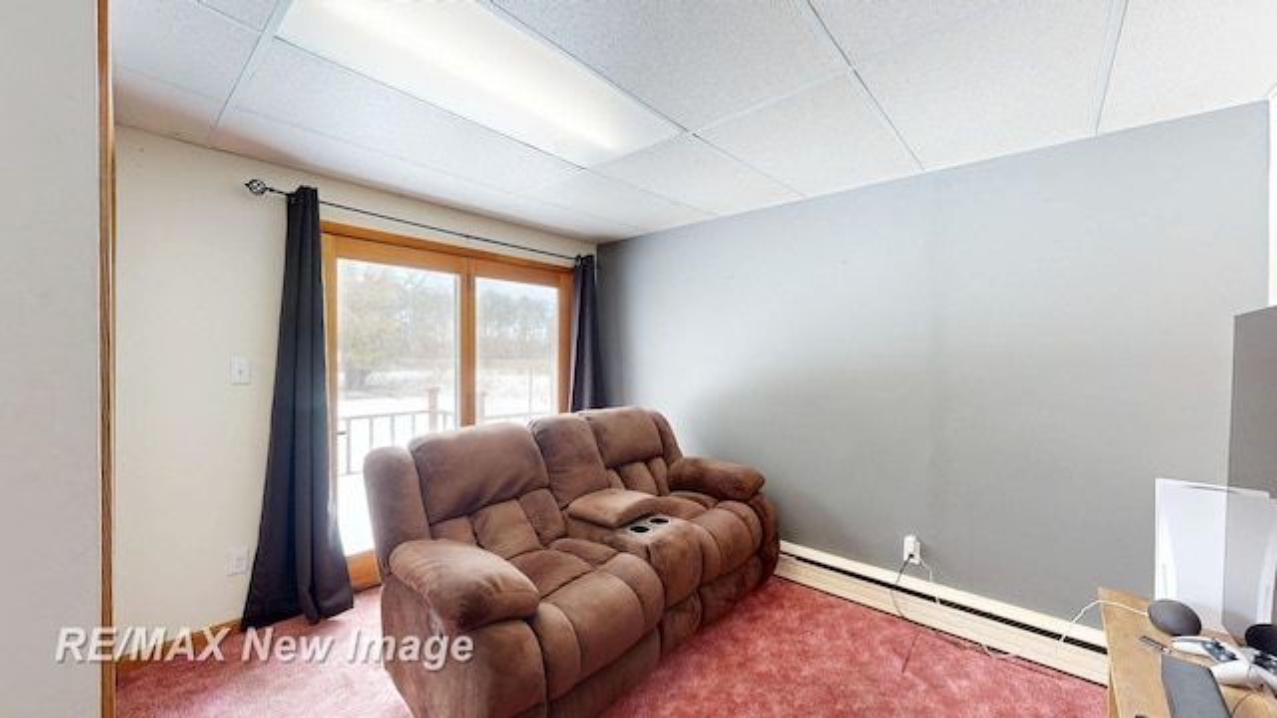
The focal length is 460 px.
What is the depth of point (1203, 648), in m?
1.171
